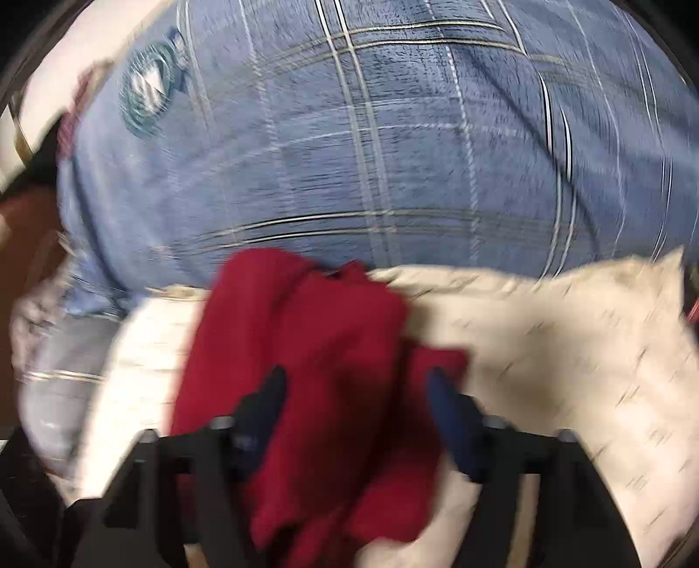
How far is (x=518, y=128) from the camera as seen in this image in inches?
5.45

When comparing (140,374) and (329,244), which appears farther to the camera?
(140,374)

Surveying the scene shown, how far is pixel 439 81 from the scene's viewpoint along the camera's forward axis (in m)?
0.14

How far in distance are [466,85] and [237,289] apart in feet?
0.84

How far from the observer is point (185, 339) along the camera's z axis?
288 mm

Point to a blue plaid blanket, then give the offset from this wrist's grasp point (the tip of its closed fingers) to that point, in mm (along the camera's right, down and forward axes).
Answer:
[371,153], offset (13, -151, 63)

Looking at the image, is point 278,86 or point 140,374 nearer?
point 278,86

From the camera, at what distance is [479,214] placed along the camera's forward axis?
191mm

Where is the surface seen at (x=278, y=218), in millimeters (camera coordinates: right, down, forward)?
(-74, -77, 248)

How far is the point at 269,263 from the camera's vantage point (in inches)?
9.09

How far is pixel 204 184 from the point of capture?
0.811 feet

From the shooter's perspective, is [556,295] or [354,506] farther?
[556,295]

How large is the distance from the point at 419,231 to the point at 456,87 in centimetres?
12.6

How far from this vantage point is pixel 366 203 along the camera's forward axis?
21.8cm

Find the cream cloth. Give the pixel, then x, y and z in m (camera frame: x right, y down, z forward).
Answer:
(568, 349), at (0.169, 0.041, 0.159)

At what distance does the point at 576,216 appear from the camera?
157 millimetres

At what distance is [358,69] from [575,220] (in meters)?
0.21

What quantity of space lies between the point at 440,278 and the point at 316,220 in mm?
125

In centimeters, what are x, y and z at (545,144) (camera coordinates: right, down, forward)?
(14.1, -11.2, 13.6)
